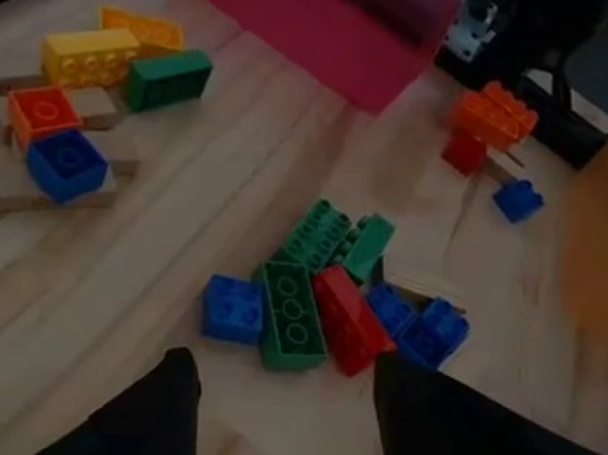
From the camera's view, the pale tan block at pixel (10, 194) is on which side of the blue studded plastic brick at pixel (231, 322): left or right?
left
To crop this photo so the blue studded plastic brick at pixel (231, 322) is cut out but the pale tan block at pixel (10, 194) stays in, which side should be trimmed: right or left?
right
